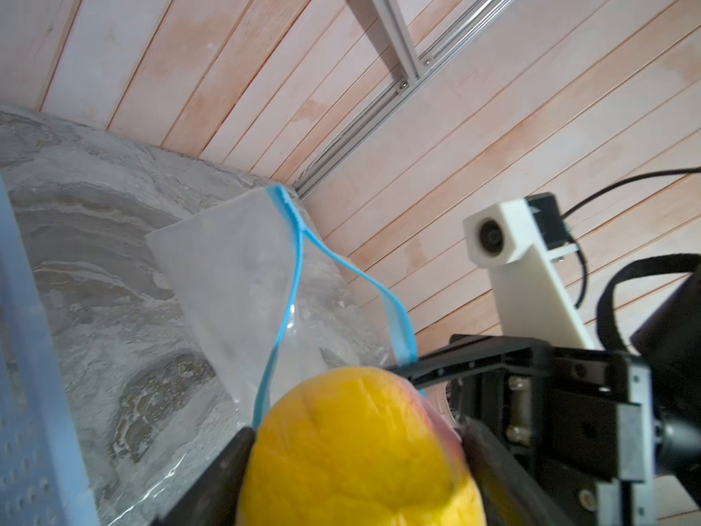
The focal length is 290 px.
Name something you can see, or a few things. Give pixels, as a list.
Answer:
- zip-top bag [239, 282]

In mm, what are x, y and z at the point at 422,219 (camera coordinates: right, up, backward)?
(160, 89, -650)

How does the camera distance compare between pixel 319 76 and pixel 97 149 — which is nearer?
pixel 97 149

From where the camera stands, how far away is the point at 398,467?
71 millimetres

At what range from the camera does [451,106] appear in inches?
23.86

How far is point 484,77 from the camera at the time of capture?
579mm

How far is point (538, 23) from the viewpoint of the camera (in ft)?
1.767

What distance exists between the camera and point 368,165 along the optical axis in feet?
2.242

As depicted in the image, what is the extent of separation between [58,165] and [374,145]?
0.526 m

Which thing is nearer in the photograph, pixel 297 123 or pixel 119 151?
pixel 119 151

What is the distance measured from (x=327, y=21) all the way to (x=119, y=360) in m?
0.480

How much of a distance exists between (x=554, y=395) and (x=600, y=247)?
0.557m

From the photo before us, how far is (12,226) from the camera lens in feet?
0.649

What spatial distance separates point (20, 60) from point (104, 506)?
0.387 metres

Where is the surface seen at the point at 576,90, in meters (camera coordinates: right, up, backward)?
(0.412, 0.293, -0.526)

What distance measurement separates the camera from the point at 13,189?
281 mm

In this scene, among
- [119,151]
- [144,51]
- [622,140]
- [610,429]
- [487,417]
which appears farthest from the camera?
[622,140]

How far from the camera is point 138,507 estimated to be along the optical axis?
230 millimetres
